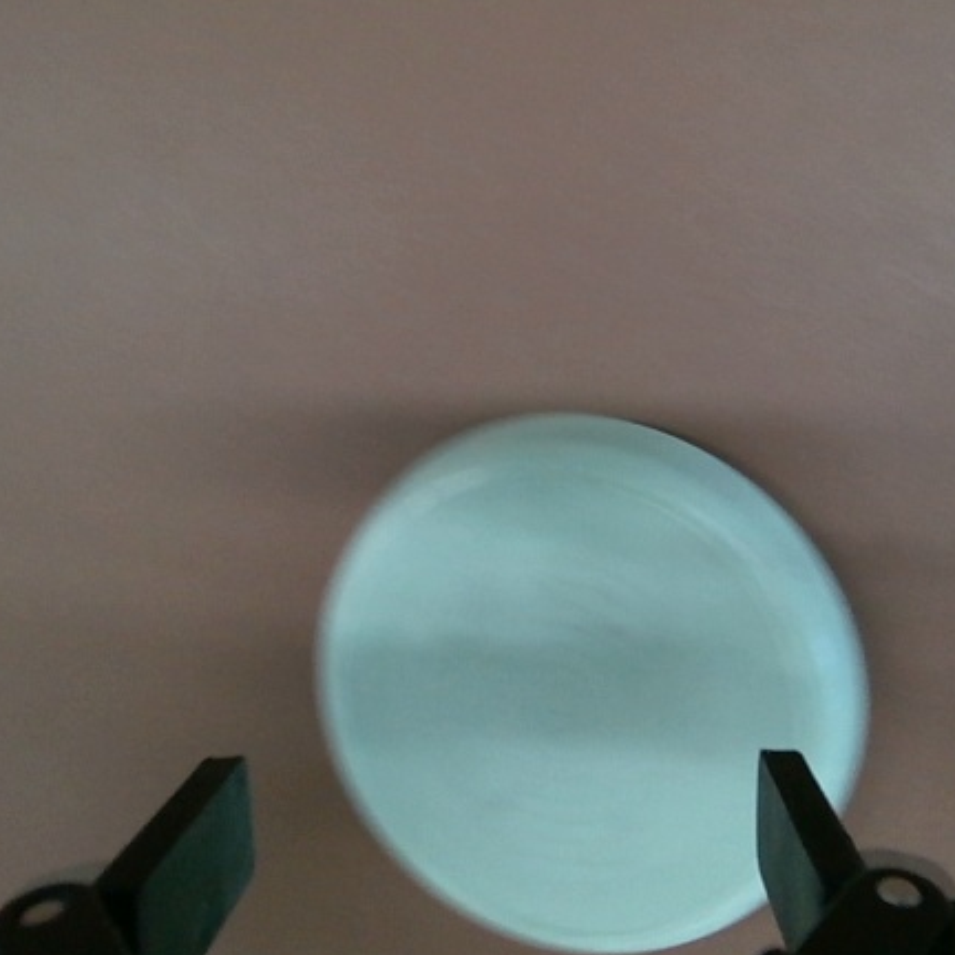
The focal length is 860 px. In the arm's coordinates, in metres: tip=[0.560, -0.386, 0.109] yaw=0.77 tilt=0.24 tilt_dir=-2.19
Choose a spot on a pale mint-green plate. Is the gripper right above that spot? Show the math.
Pale mint-green plate: pixel (578, 622)
Going straight down, the gripper lands at: (610, 599)
Gap right in the image ≈ -0.010 m
Gap up in the image ≈ -0.008 m
Image right, in the arm's axes = (cos(yaw), sin(yaw)) = (cos(0.77), sin(0.77)) = (0.718, 0.696)
Image up, in the arm's axes = (-sin(yaw), cos(yaw)) = (-0.696, 0.718)
Move = gap right * image right + gap up * image up = -0.010 * (0.718, 0.696) + (-0.008) * (-0.696, 0.718) = (-0.002, -0.013) m
Target = tip + move = (0.560, -0.386) + (-0.002, -0.013) = (0.558, -0.399) m
Distance to move = sqrt((-0.002)^2 + (-0.013)^2) = 0.013 m
Lined up (within 0.02 m)? 0.013 < 0.02, so yes
